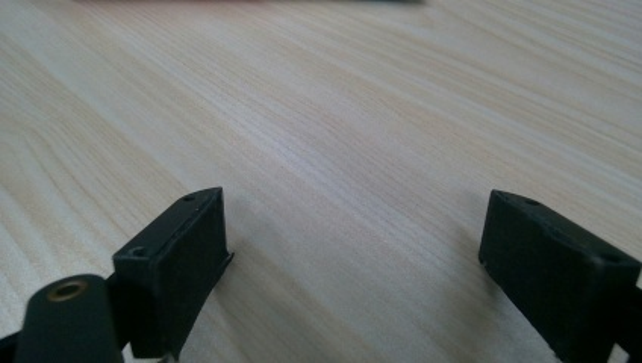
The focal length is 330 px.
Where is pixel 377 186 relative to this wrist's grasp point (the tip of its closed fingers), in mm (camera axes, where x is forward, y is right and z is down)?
(3, 11, -7)

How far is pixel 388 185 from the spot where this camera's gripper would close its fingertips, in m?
0.017

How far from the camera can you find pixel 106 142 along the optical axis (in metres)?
0.124

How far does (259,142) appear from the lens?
0.407ft

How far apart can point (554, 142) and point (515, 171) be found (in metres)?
0.023

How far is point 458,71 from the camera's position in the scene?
14.2cm

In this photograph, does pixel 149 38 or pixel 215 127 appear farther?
pixel 149 38

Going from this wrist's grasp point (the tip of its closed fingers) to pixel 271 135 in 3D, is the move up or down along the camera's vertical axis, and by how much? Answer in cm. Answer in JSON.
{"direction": "up", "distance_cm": 2.6}

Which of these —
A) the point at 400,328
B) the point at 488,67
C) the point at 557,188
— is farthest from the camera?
the point at 488,67

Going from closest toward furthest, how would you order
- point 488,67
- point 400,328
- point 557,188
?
point 400,328
point 557,188
point 488,67

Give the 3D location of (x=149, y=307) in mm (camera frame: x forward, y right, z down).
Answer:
(60, -32, 23)

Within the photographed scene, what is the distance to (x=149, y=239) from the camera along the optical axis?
6.4cm

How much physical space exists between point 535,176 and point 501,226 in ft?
0.163

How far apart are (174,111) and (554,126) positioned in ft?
0.494

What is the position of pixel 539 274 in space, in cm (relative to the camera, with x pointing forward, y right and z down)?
(7.0, 4.7, 2.0)

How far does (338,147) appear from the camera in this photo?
123 mm

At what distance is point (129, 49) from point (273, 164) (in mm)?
93

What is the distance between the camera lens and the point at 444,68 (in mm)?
143

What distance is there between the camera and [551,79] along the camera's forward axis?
140mm

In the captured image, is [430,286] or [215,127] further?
[215,127]

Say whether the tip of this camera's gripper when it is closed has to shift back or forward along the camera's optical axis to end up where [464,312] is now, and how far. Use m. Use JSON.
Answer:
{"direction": "back", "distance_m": 0.017}

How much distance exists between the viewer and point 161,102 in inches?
5.25

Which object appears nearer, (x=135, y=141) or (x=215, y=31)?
(x=135, y=141)

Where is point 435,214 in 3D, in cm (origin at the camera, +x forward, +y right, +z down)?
(11.0, 3.9, 1.1)

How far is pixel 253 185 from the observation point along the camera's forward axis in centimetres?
11.5

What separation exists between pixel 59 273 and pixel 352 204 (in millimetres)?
94
